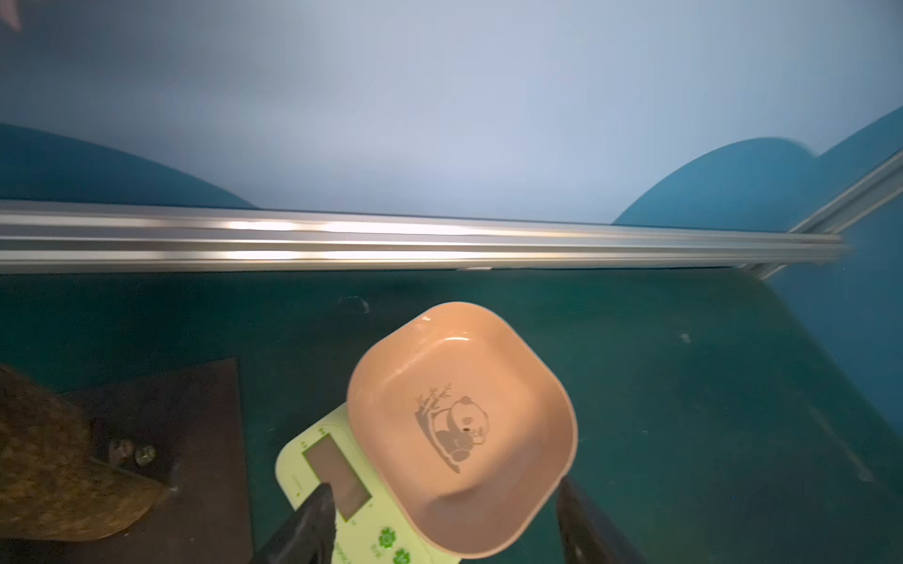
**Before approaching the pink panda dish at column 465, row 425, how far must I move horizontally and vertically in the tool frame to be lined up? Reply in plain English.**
The alignment correction needed for the pink panda dish at column 465, row 425 in the gripper's own frame is 0.5 inches to the right and 3.7 inches down.

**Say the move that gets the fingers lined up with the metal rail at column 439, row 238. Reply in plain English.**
To center the metal rail at column 439, row 238 on the tool axis, the gripper moves 0.2 inches to the left and 0.3 inches up.

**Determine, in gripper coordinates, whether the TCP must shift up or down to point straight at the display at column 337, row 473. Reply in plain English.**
For pointing at the display at column 337, row 473, the required vertical shift in the gripper's frame is down.

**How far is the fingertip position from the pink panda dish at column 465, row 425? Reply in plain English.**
The distance separating the pink panda dish at column 465, row 425 from the fingertips is 5.7 inches.

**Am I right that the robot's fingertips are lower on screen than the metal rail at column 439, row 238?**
Yes.

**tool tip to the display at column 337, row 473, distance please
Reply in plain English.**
From the fingertips, the distance to the display at column 337, row 473 comes to 6.3 inches.

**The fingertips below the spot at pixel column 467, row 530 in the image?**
No.

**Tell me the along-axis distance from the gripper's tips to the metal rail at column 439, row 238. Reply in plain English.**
Looking down the gripper's axis, the fingertips are behind the metal rail at column 439, row 238 by 8.3 inches.

